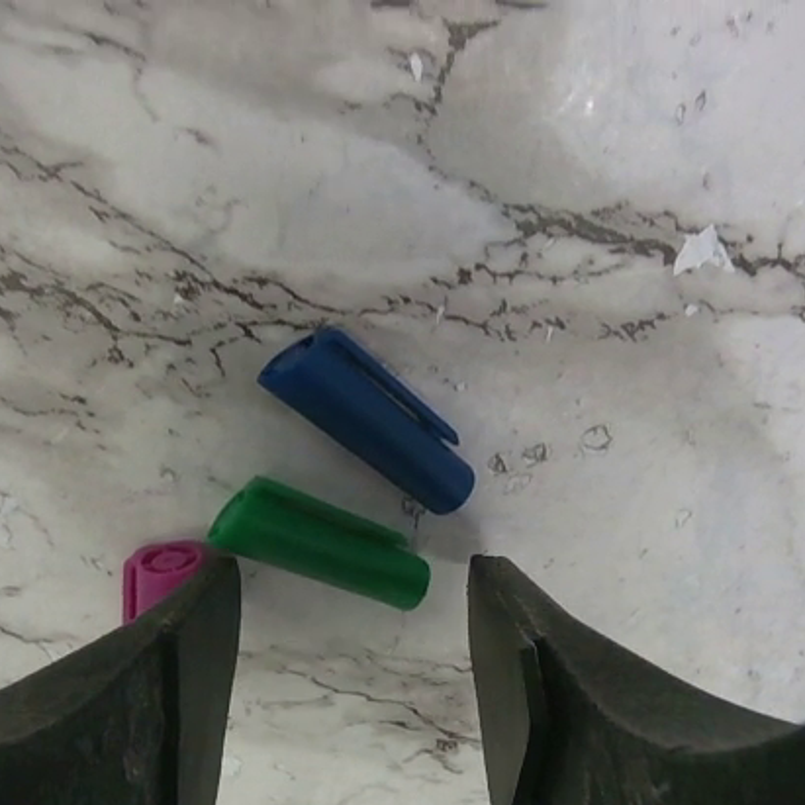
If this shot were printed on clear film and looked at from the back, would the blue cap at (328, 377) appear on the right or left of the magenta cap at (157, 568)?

left

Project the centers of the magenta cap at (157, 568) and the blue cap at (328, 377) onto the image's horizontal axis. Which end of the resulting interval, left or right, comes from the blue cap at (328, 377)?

right

